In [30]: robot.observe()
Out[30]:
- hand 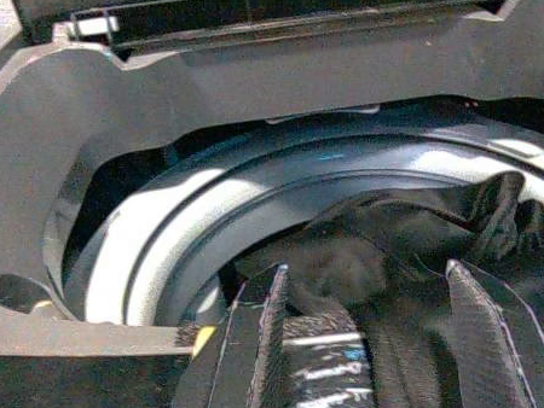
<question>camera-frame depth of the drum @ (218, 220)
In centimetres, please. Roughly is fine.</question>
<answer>46 centimetres.</answer>
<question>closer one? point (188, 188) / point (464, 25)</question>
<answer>Point (464, 25) is the nearer one.</answer>
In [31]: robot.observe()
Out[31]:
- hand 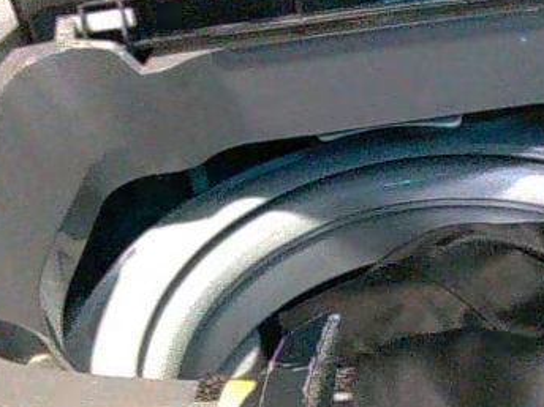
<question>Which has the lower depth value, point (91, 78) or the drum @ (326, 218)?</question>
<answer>Pretty sure it's point (91, 78).</answer>
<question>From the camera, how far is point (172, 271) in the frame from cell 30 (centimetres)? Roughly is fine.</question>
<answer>Approximately 42 centimetres.</answer>
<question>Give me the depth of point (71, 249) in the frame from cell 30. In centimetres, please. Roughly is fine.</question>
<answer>Looks like 34 centimetres.</answer>
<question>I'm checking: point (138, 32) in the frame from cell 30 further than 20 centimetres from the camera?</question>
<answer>yep</answer>
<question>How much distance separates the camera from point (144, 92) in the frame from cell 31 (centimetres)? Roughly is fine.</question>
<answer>Roughly 38 centimetres from the viewpoint.</answer>
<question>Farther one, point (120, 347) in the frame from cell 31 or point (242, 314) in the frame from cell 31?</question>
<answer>It's point (242, 314) in the frame from cell 31.</answer>
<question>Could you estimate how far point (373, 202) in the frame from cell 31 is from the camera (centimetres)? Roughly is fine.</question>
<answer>About 49 centimetres.</answer>
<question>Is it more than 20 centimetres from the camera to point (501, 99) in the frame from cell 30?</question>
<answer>yep</answer>
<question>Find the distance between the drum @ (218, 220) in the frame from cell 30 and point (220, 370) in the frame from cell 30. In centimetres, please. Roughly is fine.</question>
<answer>I'd say 38 centimetres.</answer>
